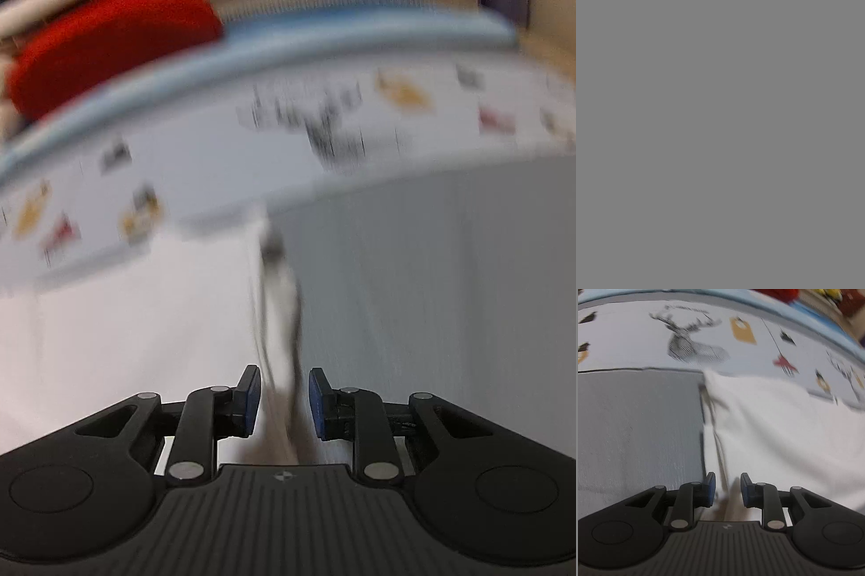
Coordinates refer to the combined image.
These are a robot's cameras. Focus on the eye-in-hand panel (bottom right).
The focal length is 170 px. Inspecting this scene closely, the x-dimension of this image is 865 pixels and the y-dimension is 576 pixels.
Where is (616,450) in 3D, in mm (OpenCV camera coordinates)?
(-141, 23, 186)

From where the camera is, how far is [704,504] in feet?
0.319

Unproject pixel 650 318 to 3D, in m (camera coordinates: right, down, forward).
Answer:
(-0.178, -0.281, 0.308)

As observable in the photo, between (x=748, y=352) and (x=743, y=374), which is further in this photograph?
(x=748, y=352)

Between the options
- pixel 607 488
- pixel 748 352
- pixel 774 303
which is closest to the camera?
pixel 607 488

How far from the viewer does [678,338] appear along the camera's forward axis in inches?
11.78

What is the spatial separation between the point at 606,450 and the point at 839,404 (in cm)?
49.4

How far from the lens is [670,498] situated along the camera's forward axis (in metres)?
0.088

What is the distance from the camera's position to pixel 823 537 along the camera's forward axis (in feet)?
0.147

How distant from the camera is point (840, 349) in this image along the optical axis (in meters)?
0.638

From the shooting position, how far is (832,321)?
3.021 feet

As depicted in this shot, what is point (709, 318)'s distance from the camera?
0.365 m

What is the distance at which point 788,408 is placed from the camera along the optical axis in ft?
0.841

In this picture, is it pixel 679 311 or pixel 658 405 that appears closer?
pixel 658 405

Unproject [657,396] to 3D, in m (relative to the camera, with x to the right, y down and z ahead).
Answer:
(-0.098, -0.056, 0.234)

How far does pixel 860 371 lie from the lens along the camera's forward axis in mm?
634

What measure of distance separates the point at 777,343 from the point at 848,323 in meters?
1.533

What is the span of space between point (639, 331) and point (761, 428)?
327 mm

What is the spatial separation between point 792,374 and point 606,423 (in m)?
0.395

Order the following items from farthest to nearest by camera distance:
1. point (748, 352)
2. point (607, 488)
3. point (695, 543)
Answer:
point (748, 352) > point (607, 488) > point (695, 543)

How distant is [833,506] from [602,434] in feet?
0.845

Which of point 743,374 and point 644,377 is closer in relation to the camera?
point 644,377

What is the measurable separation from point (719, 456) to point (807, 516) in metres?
0.149
